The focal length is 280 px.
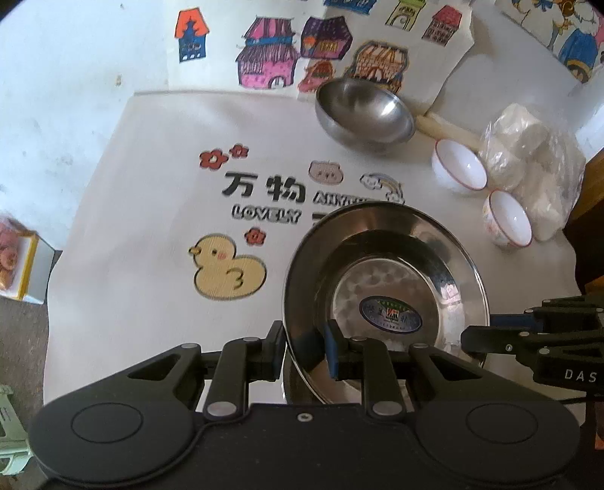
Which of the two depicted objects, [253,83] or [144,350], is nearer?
[144,350]

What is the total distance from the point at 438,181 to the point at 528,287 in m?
0.20

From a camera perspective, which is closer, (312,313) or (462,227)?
(312,313)

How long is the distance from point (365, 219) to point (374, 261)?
0.103 feet

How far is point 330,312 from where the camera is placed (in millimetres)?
178

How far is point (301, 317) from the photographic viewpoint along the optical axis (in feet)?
0.53

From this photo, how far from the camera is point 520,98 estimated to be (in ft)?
0.97

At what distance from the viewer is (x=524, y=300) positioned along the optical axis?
0.30 meters

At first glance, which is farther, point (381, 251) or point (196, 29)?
point (196, 29)

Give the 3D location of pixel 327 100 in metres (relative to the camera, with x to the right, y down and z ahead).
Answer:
(0.026, -0.189, 0.298)

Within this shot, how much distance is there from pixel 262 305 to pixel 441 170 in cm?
26.5

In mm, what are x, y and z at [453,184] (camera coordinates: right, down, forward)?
(184, -93, 308)

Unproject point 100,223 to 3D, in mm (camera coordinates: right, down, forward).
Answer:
(-212, -37, 233)

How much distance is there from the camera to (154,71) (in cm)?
27.8

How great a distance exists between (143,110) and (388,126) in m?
0.32

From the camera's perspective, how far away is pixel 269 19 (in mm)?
236

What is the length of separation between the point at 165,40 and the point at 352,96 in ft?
0.83

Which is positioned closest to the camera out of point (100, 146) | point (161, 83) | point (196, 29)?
point (196, 29)

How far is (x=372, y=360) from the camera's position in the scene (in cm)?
8.8

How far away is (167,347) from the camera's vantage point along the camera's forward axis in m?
0.21

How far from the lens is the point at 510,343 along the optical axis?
0.14 meters

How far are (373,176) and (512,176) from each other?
229 millimetres

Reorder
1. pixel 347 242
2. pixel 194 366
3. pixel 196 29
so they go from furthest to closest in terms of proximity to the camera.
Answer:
pixel 196 29 → pixel 347 242 → pixel 194 366
